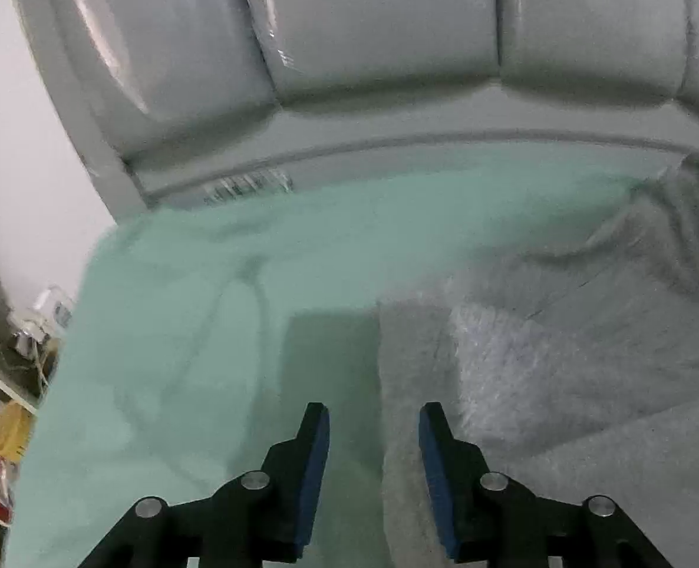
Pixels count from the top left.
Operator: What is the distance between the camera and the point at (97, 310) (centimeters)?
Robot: I'd say 27.3 centimeters.
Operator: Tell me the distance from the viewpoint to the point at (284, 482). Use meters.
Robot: It's about 0.078 meters away.
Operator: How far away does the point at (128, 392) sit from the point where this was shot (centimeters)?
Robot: The camera is 21.2 centimeters from the point at (128, 392).
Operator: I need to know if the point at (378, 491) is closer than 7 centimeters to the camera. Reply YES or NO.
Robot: NO
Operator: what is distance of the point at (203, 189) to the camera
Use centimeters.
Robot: Close to 29.6 centimeters.
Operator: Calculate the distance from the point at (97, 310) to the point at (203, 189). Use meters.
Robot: ~0.147 meters
